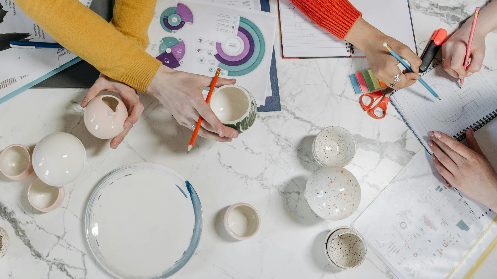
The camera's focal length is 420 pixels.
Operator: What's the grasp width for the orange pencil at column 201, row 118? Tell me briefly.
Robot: 0.006 m wide.
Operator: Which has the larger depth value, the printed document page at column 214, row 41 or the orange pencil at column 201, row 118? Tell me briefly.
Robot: The printed document page sits farther back.
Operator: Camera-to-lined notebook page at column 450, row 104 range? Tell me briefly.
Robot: I'd say 0.942 m.
